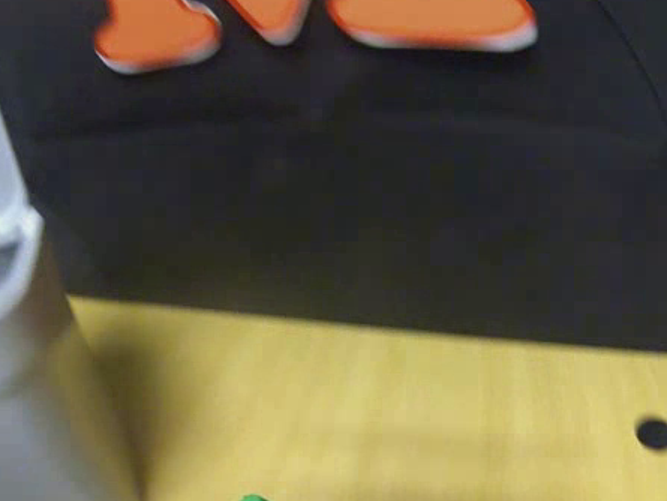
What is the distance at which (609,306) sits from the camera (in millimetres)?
526

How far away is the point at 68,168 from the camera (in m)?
0.555

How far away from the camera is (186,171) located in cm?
53.3

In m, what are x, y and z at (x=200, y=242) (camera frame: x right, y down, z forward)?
(-0.171, -0.014, 0.606)

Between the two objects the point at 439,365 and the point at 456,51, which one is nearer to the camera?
the point at 456,51

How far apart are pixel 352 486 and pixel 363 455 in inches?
1.58

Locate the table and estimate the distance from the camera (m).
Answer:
[478,467], 0.427 m

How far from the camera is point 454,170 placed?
47.3 cm

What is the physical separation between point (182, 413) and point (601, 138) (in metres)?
0.560

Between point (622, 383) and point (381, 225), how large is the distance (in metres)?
0.362

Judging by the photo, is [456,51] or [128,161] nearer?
[456,51]

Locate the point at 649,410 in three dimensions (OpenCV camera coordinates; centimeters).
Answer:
(38.0, 18.5, 44.6)

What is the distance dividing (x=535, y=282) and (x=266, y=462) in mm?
379

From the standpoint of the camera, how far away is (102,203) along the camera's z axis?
23.06 inches

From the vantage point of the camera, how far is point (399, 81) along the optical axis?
1.383ft

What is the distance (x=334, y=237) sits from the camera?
0.562 metres

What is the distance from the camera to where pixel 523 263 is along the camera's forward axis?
527 mm
